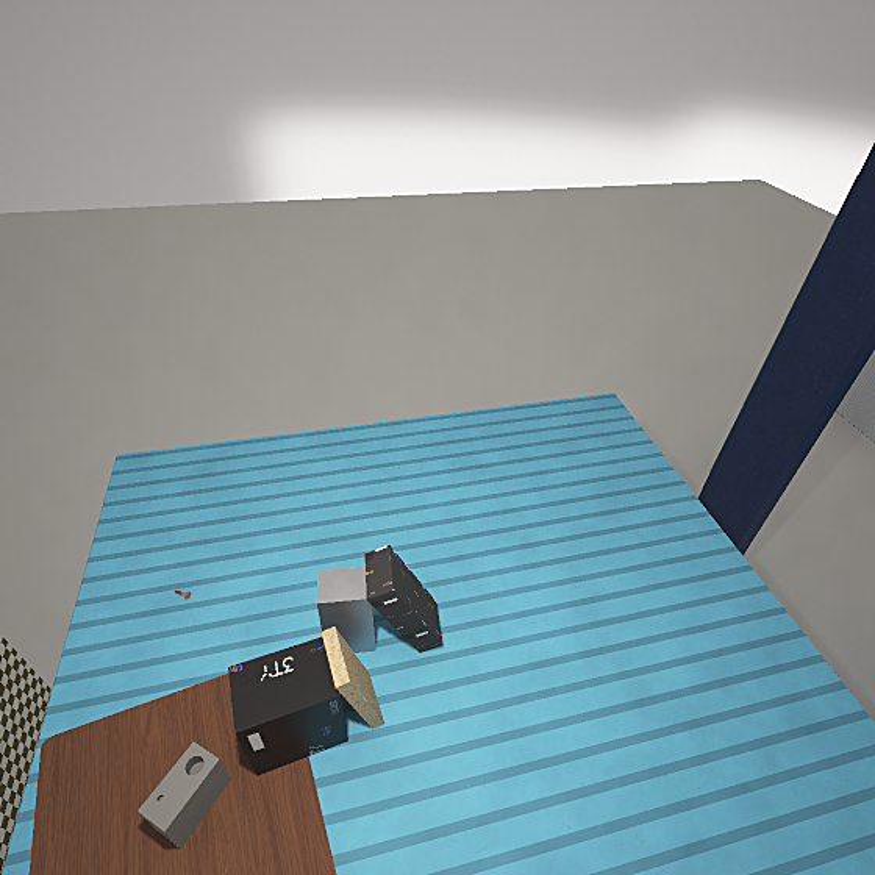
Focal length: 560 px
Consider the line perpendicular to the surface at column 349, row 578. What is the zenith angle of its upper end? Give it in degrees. 0
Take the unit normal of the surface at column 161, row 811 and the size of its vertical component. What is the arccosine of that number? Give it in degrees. 0
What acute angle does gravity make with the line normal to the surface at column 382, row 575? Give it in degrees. 25
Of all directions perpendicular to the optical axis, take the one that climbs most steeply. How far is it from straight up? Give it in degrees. 41
